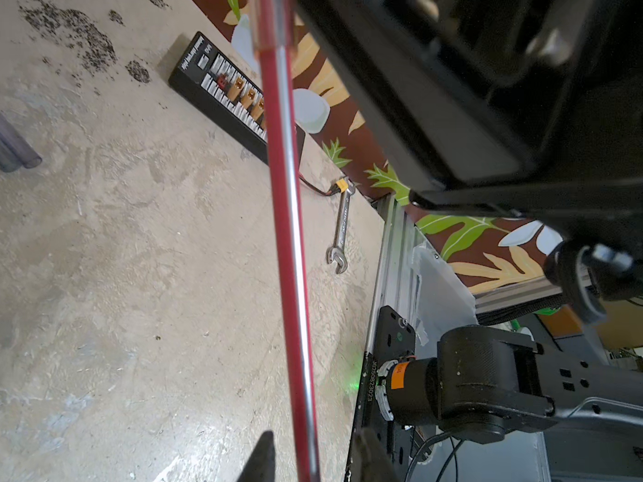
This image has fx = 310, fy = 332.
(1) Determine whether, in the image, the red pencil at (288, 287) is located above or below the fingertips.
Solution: above
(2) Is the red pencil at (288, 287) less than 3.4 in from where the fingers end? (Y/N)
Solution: Y
